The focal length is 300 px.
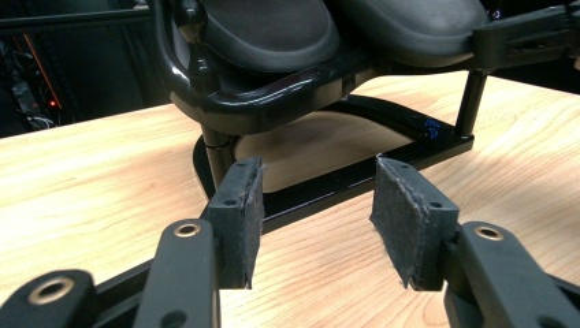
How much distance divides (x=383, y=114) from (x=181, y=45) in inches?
10.29

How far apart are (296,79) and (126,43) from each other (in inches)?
60.32

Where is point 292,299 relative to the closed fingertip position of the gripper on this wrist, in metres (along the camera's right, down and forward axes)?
(-0.009, 0.074, 0.065)

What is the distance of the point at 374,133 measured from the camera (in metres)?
0.352

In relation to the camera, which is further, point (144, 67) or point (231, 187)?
point (144, 67)

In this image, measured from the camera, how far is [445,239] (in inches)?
2.82

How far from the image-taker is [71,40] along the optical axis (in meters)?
1.455

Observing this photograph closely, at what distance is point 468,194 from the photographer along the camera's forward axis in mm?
247

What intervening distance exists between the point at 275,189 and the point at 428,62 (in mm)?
159

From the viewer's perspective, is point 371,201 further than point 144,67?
No

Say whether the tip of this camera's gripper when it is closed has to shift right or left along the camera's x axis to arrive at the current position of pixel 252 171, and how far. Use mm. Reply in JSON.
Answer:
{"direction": "left", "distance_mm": 22}

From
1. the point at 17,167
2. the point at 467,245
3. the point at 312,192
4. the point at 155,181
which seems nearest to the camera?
the point at 467,245

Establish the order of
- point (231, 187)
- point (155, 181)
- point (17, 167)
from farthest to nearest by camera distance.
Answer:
point (17, 167) → point (155, 181) → point (231, 187)

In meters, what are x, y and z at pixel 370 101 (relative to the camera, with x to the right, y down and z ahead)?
(0.108, -0.085, 0.402)

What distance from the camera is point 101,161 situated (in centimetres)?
33.7

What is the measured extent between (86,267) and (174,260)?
0.658 ft

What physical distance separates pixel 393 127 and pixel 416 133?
0.035 m

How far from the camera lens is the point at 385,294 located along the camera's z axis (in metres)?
0.177

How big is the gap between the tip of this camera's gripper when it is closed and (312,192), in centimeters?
13.5

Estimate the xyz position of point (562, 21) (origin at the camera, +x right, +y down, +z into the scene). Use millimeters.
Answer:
(151, -79, 164)

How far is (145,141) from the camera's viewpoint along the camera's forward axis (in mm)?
377

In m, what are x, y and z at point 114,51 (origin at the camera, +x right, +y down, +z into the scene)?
(-0.852, -0.548, 1.426)

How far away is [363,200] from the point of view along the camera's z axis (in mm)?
251

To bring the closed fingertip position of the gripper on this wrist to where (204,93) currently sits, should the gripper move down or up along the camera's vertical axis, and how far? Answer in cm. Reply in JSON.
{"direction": "up", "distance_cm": 4.7}

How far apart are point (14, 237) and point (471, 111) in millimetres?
419

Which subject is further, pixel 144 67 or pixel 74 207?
pixel 144 67

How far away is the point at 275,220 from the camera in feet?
0.741
